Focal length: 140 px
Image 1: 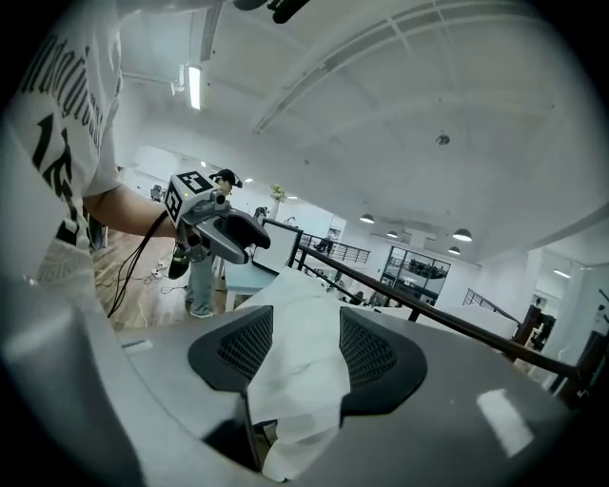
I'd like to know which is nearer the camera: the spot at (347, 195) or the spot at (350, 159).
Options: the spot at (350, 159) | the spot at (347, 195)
the spot at (350, 159)

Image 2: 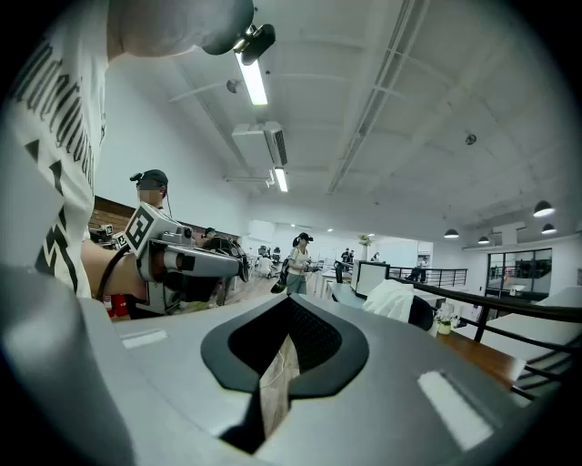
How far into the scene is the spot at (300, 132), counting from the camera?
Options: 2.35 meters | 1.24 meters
2.35 meters

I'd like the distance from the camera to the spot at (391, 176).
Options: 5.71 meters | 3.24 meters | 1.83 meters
3.24 meters

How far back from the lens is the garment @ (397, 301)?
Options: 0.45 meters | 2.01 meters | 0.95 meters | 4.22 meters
0.45 meters

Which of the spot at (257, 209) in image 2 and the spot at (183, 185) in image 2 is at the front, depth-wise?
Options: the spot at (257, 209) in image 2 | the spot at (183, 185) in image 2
the spot at (183, 185) in image 2

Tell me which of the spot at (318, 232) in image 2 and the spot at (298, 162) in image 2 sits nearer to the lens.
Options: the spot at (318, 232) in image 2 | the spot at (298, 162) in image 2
the spot at (298, 162) in image 2

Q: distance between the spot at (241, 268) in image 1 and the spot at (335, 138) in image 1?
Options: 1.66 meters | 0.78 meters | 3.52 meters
3.52 meters

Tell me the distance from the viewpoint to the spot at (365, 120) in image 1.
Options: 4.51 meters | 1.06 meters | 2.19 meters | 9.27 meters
2.19 meters

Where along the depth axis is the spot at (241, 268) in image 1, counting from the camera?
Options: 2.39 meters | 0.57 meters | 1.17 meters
1.17 meters

